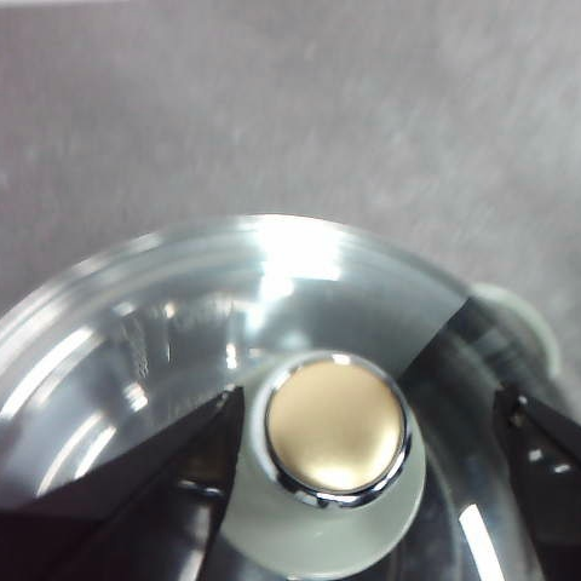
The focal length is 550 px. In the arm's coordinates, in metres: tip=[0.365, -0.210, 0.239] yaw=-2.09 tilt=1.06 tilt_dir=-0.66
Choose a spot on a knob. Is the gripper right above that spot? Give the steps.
Knob: pixel (335, 426)
Going straight down, the gripper lands at: (347, 449)
Error right in the image ≈ -0.004 m
Error up in the image ≈ 0.007 m
Image right, in the arm's axes = (cos(yaw), sin(yaw)) = (cos(-2.09), sin(-2.09)) = (-0.496, -0.868)
Image up, in the arm's axes = (-sin(yaw), cos(yaw)) = (0.868, -0.496)
Move = error right × image right + error up × image up = -0.004 × (-0.496, -0.868) + 0.007 × (0.868, -0.496) = (0.008, 0.000) m
Goal = tip + move = (0.365, -0.210) + (0.008, 0.000) = (0.373, -0.210) m
Length of the move = √(0.008² + 0.000²) = 0.008 m
Lined up (within 0.02 m)? 0.008 < 0.02, so yes
